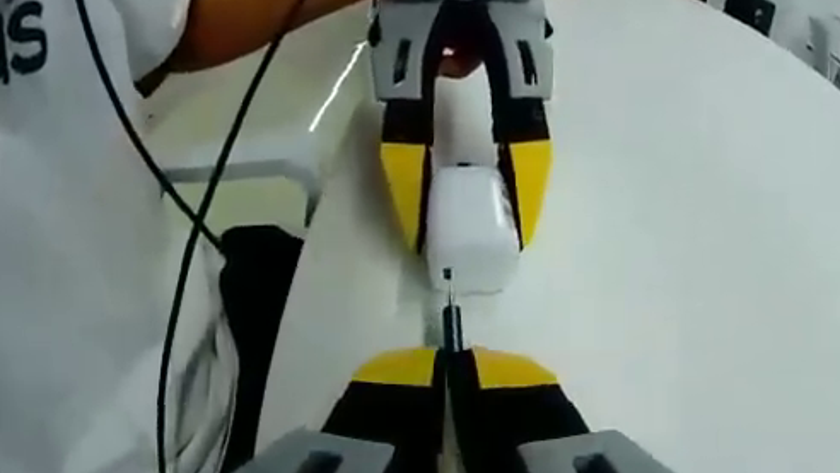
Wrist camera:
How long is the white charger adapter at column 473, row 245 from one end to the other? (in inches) 2.2 in
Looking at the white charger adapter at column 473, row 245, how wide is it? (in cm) 3.5 cm
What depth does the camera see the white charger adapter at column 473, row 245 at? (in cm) 13.7 cm
